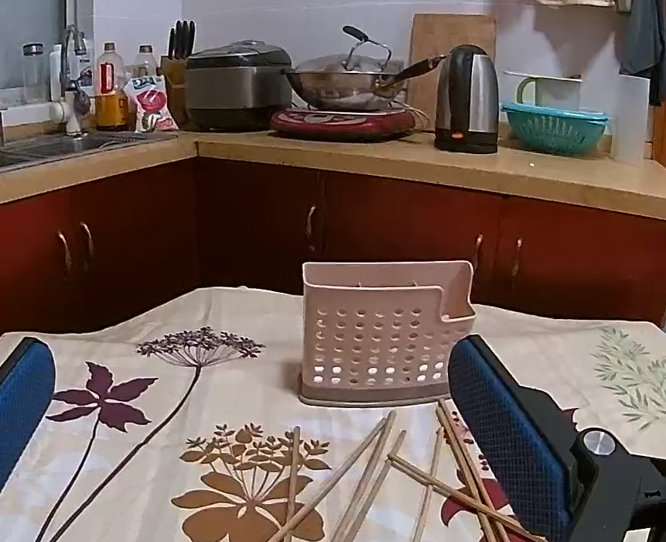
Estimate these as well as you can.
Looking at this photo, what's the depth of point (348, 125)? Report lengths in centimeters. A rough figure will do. 104 centimeters, roughly.
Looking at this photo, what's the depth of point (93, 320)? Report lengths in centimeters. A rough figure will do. 90 centimeters, roughly.
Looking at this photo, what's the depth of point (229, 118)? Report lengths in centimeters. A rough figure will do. 119 centimeters, roughly.
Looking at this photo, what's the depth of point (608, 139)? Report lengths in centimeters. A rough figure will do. 111 centimeters, roughly.
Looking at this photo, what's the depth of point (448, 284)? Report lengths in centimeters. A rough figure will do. 54 centimeters, roughly.
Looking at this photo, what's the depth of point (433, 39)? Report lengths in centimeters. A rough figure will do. 127 centimeters, roughly.
